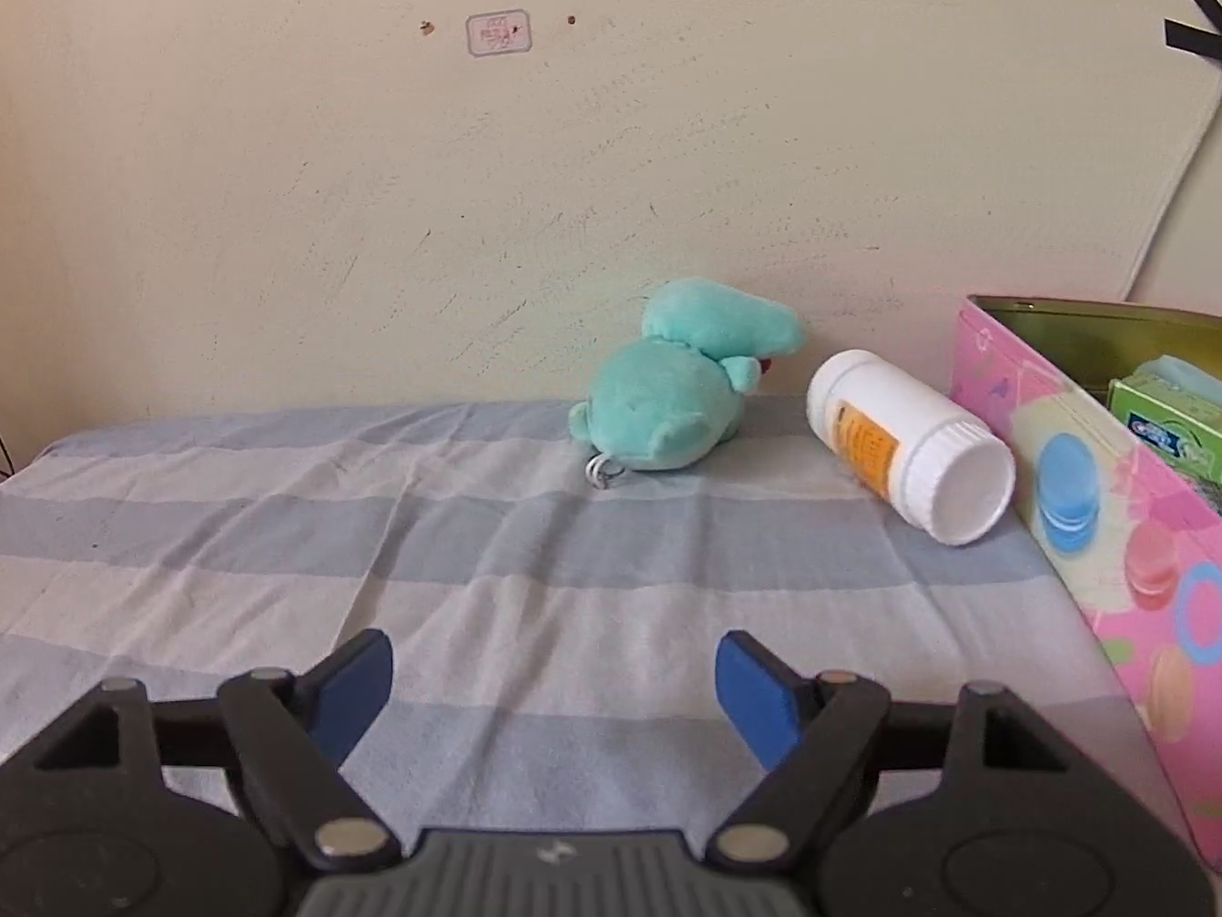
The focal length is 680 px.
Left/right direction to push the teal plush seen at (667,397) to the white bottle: right.
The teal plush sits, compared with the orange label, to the left in the photo.
